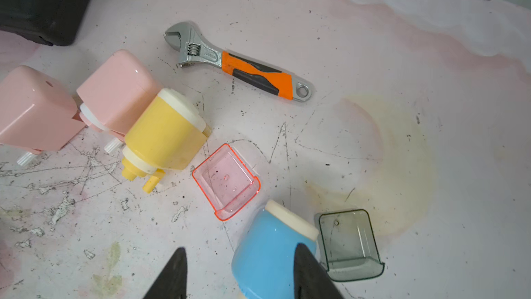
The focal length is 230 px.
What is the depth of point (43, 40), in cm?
30.5
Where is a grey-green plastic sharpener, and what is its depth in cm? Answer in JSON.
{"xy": [349, 251], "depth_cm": 24.8}
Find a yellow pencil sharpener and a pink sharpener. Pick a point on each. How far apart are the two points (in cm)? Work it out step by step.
Yellow pencil sharpener: at (168, 135), depth ≈ 20.7 cm
Pink sharpener: at (230, 185), depth ≈ 27.1 cm
Offset in the image plane ≈ 7.8 cm
Depth offset = 27.1 − 20.7 = 6.4 cm
Distance = √(offset in the image plane² + depth offset²) = √(7.8² + 6.4²) = 10.1 cm
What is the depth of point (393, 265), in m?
0.24
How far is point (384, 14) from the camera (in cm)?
30.4
